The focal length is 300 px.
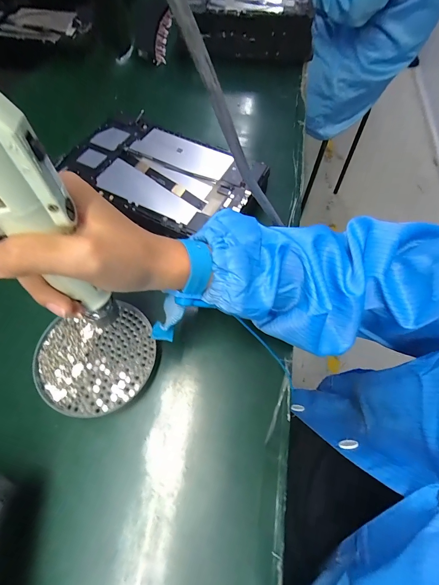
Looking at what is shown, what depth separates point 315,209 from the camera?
1.409m

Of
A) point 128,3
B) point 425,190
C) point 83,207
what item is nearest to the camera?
point 83,207

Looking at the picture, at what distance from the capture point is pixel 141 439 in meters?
0.285

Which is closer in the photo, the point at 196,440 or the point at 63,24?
the point at 196,440

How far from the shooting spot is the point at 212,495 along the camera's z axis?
265 millimetres

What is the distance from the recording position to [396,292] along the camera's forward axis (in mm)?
283

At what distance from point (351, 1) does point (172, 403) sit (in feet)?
2.915

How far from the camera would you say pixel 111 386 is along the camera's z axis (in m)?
0.292

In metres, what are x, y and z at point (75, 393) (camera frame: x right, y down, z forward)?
(-0.137, 0.096, 0.288)

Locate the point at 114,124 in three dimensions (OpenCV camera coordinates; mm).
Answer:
(-147, -235, 426)

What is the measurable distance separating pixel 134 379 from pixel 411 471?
0.247m

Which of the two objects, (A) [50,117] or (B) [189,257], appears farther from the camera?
(A) [50,117]

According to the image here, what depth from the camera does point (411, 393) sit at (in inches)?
10.43

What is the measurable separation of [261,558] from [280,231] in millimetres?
270

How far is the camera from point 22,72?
2.069 feet

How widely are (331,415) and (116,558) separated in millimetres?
287

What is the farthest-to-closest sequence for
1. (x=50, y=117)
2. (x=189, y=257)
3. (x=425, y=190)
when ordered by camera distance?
(x=425, y=190) → (x=50, y=117) → (x=189, y=257)

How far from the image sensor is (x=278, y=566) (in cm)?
24.3

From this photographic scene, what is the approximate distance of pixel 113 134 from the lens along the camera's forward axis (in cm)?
41.7

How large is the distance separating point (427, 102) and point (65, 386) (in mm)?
1441

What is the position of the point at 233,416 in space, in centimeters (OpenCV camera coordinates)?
(1.4, 12.0, 29.5)

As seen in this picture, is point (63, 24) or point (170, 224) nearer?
point (170, 224)

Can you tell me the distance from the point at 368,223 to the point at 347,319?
0.319ft
